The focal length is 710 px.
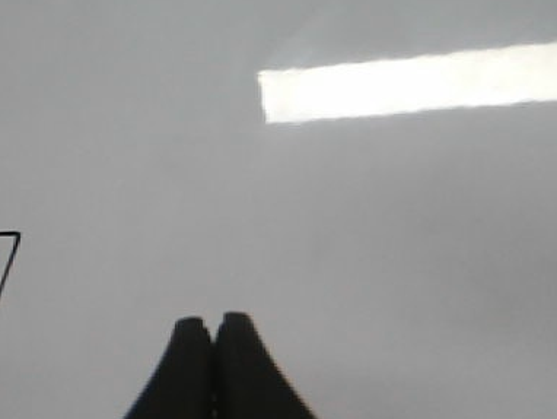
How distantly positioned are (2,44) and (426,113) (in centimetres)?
25.5

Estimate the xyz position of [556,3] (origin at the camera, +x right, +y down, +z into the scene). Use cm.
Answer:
(13.6, -10.1, 36.3)

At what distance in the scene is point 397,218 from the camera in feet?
1.133

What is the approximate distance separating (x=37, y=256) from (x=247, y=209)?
0.117 meters

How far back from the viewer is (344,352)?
1.087ft

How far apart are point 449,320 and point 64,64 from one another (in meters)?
0.254

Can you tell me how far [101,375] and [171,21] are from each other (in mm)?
199

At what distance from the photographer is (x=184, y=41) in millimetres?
397

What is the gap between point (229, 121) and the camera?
1.236ft

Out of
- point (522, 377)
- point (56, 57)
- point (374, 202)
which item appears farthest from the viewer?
point (56, 57)

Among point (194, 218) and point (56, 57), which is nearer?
point (194, 218)

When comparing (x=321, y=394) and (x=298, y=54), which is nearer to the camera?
(x=321, y=394)

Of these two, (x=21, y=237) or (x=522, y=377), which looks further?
(x=21, y=237)

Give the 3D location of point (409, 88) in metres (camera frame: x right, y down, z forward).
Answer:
(0.065, -0.061, 0.364)

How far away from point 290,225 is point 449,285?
78mm

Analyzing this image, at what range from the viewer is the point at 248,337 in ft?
0.349

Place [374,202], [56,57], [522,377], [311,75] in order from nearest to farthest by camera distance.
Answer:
1. [522,377]
2. [374,202]
3. [311,75]
4. [56,57]

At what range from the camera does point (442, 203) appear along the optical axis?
13.53 inches

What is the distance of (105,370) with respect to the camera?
0.349 meters

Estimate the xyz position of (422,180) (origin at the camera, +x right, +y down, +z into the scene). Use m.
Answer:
(0.068, -0.014, 0.349)

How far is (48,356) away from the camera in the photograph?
35.6 centimetres

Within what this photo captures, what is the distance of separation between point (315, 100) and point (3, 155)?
18.0 centimetres

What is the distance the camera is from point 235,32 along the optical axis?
0.393 metres
